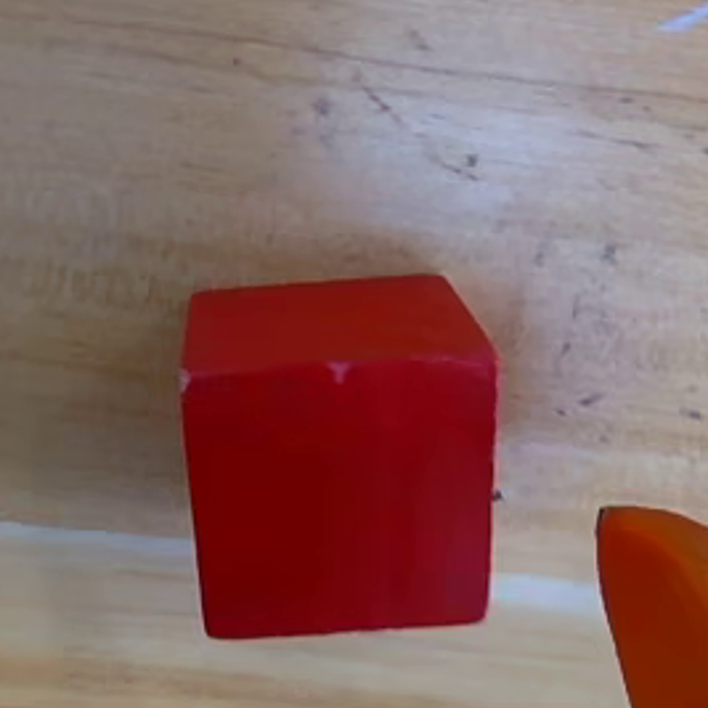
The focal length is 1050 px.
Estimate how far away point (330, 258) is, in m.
0.164
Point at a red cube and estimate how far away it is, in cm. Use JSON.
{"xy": [343, 396], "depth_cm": 13.0}
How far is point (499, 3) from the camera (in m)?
0.148
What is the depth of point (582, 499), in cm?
18.3
